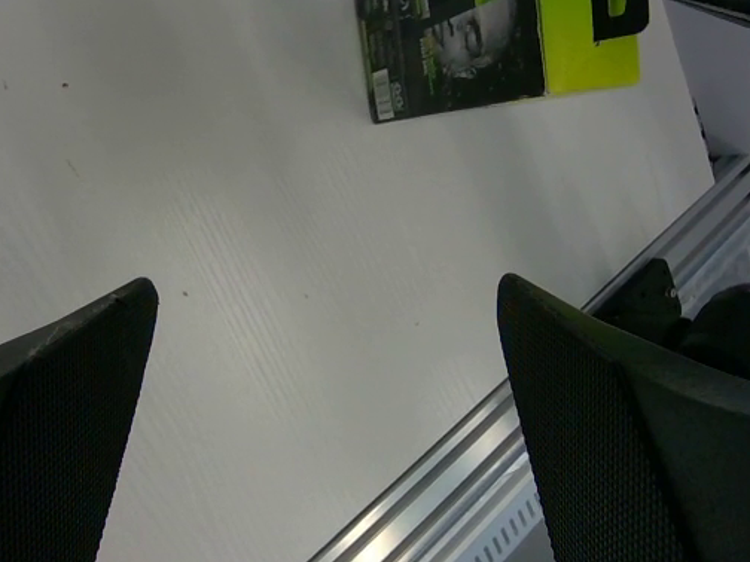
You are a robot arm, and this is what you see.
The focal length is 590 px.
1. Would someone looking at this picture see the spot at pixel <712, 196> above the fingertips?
yes
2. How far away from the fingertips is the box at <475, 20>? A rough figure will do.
19 cm
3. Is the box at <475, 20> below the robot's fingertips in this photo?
no
